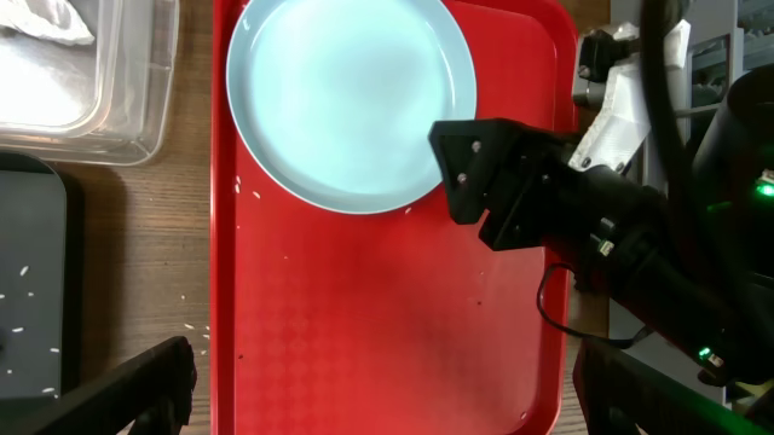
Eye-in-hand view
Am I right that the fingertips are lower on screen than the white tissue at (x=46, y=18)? Yes
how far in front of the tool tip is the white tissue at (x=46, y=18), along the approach 0.185 meters
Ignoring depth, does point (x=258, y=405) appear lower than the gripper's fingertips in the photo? Yes
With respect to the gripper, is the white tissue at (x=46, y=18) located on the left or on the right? Left
